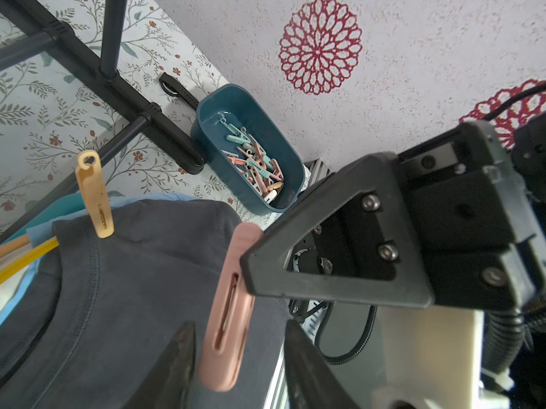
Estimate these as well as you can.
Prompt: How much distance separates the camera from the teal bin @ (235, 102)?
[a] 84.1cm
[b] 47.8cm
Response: [b]

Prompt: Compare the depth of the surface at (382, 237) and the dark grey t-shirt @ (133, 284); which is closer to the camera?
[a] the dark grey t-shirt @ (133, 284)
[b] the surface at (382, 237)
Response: [b]

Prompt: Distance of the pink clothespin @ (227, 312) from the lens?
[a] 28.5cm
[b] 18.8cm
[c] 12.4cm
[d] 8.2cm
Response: [d]

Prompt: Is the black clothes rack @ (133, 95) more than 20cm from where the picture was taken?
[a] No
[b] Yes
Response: [b]

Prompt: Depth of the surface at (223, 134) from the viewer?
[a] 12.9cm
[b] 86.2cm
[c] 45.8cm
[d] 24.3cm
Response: [c]

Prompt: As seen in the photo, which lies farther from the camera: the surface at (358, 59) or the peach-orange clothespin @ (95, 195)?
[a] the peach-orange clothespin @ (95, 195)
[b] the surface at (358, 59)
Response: [b]

